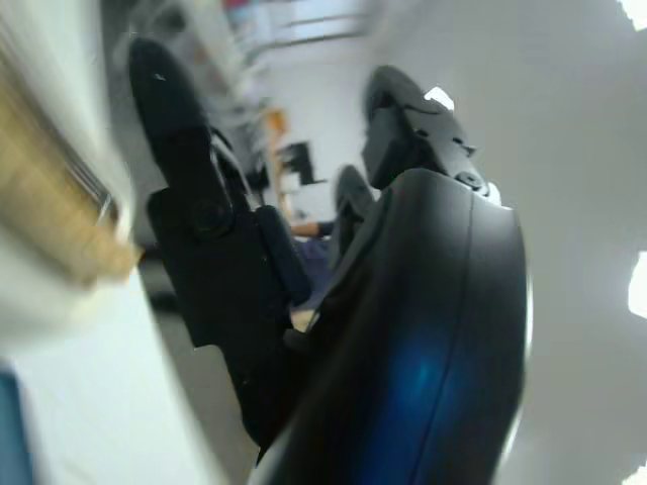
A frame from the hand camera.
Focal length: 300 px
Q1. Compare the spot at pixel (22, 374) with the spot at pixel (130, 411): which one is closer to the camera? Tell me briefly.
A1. The spot at pixel (22, 374) is nearer.

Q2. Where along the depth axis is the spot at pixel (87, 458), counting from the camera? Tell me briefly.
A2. Roughly 330 millimeters.

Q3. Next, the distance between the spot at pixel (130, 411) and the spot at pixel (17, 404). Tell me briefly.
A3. Best guess: 183 millimeters.

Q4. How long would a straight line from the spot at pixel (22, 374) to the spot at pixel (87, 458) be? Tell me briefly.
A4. 126 millimeters

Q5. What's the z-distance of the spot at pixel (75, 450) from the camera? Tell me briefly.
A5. I'd say 318 millimeters.

